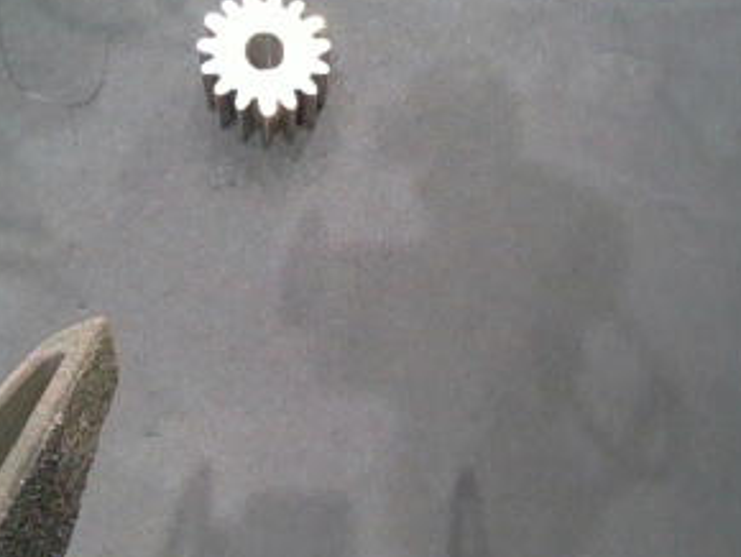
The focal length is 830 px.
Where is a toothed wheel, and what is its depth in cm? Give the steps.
Position in the image: (264, 47)
Edges: (202, 76), (328, 55)
Span in the image = √((328 - 202)² + (76 - 55)²) = 128 px
True span ≈ 4.8 cm
Depth = focal length · true span / span in the image = 830 · 4.8 / 128 = 31.1 cm
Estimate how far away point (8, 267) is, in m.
0.32
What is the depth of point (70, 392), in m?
0.11
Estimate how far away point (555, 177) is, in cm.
34.7
